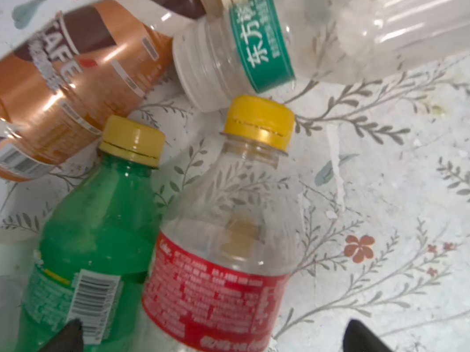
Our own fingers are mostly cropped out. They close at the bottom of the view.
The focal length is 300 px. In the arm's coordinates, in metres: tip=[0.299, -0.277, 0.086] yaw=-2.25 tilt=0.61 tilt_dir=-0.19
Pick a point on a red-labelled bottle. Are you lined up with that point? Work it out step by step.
Red-labelled bottle: pixel (218, 298)
Going straight down, the gripper lands at: (221, 322)
Gap right in the picture: about -0.001 m
Gap up in the picture: about 0.008 m
Picture right, in the arm's axes = (cos(yaw), sin(yaw)) = (cos(-2.25), sin(-2.25)) = (-0.628, -0.778)
Picture up, in the arm's axes = (-sin(yaw), cos(yaw)) = (0.778, -0.628)
Move = gap right * picture right + gap up * picture up = -0.001 * (-0.628, -0.778) + 0.008 * (0.778, -0.628) = (0.007, -0.004) m
Target = tip + move = (0.299, -0.277) + (0.007, -0.004) = (0.306, -0.281) m
Length of the move = sqrt(0.007^2 + (-0.004)^2) = 0.008 m
Lined up (within 0.02 m)? 0.008 < 0.02, so yes
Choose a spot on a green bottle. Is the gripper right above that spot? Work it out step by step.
Green bottle: pixel (90, 253)
Going straight down, the gripper lands at: (221, 322)
Gap right in the picture: about -0.059 m
Gap up in the picture: about 0.019 m
Picture right, in the arm's axes = (cos(yaw), sin(yaw)) = (cos(-2.25), sin(-2.25)) = (-0.628, -0.778)
Picture up, in the arm's axes = (-sin(yaw), cos(yaw)) = (0.778, -0.628)
Move = gap right * picture right + gap up * picture up = -0.059 * (-0.628, -0.778) + 0.019 * (0.778, -0.628) = (0.052, 0.034) m
Target = tip + move = (0.299, -0.277) + (0.052, 0.034) = (0.351, -0.243) m
Length of the move = sqrt(0.052^2 + 0.034^2) = 0.062 m
Lined up (within 0.02 m)? 0.062 >= 0.02, so no
